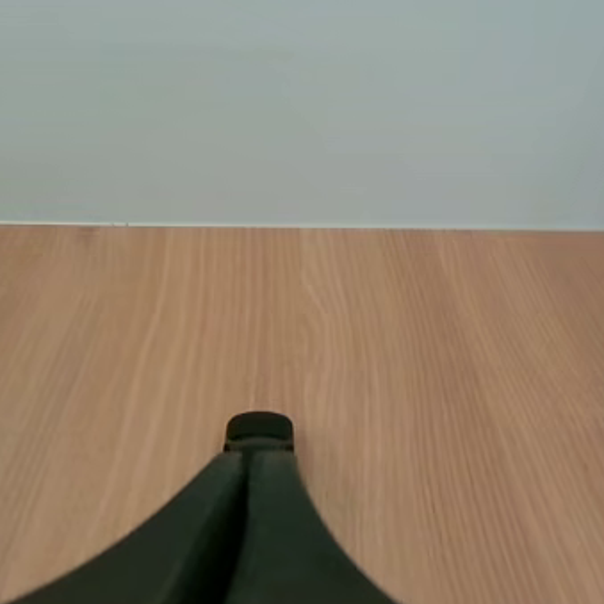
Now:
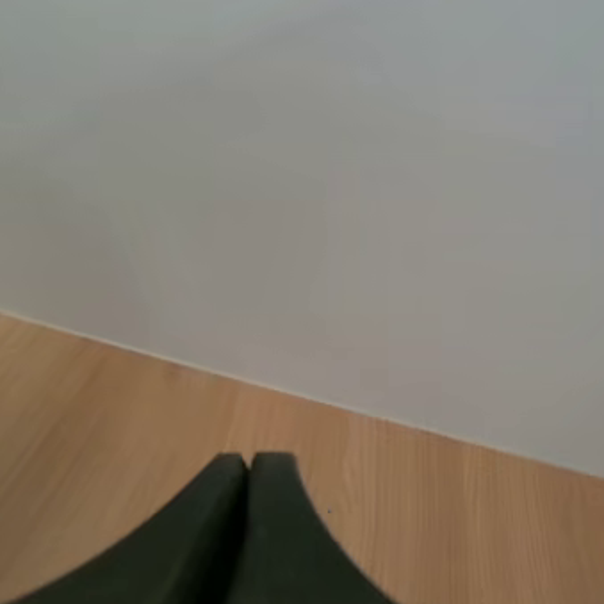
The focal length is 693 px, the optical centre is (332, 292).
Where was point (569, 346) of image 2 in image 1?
[522, 76]
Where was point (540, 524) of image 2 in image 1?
[538, 286]
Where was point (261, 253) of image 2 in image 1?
[138, 55]
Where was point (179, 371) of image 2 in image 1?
[91, 232]
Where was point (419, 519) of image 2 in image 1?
[401, 309]
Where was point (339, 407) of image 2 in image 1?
[285, 227]
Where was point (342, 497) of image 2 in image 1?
[308, 308]
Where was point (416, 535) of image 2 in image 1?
[401, 325]
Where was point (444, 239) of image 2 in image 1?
out of view
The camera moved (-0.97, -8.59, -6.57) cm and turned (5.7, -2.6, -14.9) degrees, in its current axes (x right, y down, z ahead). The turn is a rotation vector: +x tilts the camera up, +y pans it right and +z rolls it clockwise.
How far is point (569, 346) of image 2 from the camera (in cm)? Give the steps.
Match in image 1: (522, 76)
Lens distortion: small
With the camera's turn undone = (522, 76) rotated by (-5.7, 2.6, 14.9) degrees = (592, 205)
Shift in y = 205 - 346 = -141 px
Pixels from centre = 205 - 292 = -87 px
Depth = (focal length · move down - pixels from centre · move ahead) / shift = (693 · (-8.59) - (-87) · (-6.57)) / (-141) = (-5952.87 - 571.59) / (-141) = -6524.46 / (-141) = 46.3 cm
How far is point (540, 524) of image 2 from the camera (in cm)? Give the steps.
Match in image 1: (538, 286)
Lens distortion: small
With the camera's turn undone = (538, 286) rotated by (-5.7, 2.6, 14.9) degrees = (560, 413)
Shift in y = 413 - 524 = -111 px
Pixels from centre = 413 - 292 = 121 px
Depth = (focal length · move down - pixels from centre · move ahead) / shift = (693 · (-8.59) - 121 · (-6.57)) / (-111) = (-5952.87 - (-794.97)) / (-111) = -5157.9 / (-111) = 46.5 cm
